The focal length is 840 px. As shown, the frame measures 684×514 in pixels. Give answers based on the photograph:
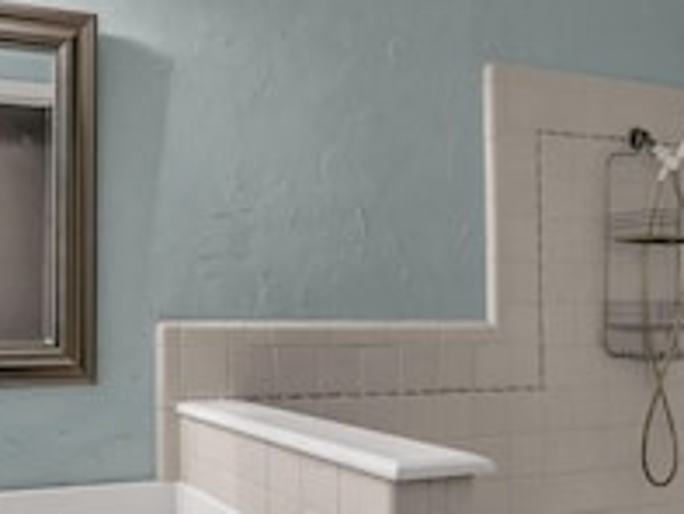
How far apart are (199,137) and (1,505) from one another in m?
0.82

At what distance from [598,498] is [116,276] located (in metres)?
1.34

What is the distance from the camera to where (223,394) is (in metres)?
1.68

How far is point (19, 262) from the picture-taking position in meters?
1.48

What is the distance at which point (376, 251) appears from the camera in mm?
1914

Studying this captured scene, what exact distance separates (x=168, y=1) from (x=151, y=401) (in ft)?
2.60

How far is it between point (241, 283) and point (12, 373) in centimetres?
51

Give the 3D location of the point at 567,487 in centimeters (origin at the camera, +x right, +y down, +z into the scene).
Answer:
(51, 57, 215)

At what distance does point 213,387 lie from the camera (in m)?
1.66

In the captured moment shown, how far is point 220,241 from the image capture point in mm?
1716

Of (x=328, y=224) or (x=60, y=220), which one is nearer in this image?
(x=60, y=220)

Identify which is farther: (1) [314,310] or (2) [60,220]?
(1) [314,310]

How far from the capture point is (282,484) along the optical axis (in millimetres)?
1285

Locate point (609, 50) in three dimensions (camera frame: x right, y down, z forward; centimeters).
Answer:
(62, -50, 233)

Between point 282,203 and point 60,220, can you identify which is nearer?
point 60,220

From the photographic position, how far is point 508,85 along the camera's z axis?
2.13m

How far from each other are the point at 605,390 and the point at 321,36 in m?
1.11

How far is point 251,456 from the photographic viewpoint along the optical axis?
4.50 ft

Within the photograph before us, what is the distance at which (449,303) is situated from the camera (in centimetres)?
201

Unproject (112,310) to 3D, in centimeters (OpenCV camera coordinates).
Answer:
(-46, 11, 158)

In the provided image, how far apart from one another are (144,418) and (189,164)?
20.3 inches
